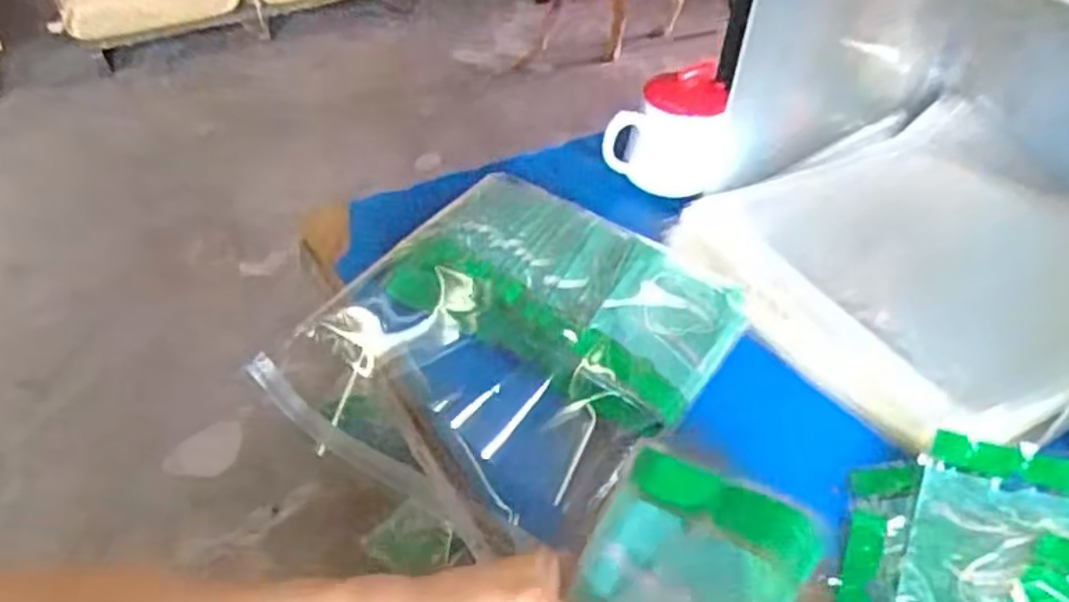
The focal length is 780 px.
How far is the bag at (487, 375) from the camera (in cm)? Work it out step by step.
Opposite edges: (600, 215), (384, 484)
Real span ≈ 27.3 cm
Apparent span = √((600 - 384)² + (484 - 215)²) = 345 px
Distance = focal length · real span / apparent span = 780 · 27.3 / 345 = 61.7 cm
